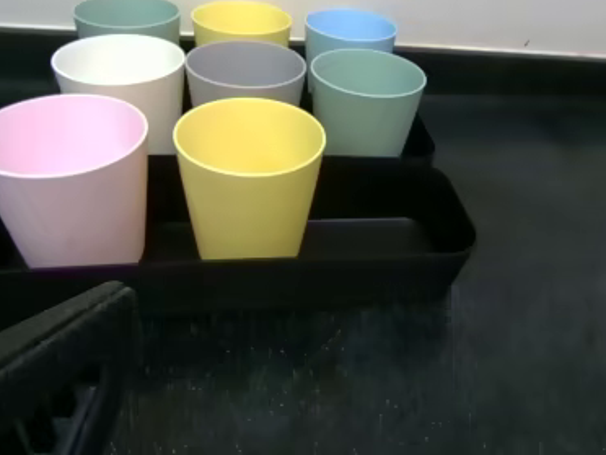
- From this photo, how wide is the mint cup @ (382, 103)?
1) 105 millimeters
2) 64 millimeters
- 2
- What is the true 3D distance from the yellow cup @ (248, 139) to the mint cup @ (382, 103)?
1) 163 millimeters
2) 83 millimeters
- 2
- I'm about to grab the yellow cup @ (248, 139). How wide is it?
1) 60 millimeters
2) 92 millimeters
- 1
